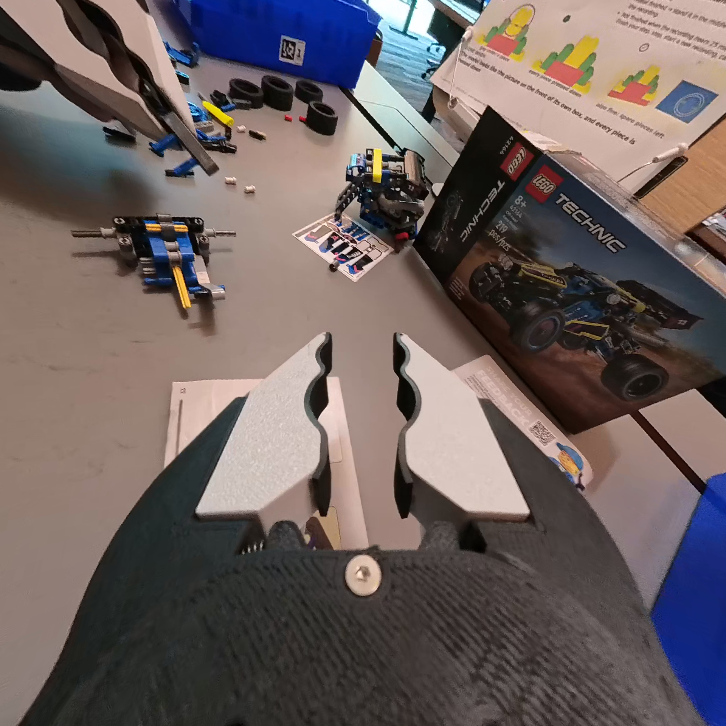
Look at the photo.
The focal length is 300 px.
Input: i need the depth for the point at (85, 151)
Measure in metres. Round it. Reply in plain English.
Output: About 0.26m.
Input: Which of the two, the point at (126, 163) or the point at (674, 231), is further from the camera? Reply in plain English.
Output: Looks like the point at (126, 163).
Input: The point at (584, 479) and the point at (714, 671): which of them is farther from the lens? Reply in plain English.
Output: The point at (584, 479) is further away.
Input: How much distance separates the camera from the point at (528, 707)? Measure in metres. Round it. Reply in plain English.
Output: Around 0.04m.
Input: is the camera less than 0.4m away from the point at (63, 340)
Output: Yes
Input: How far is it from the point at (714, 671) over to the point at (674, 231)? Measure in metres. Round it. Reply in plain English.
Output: Just about 0.26m.
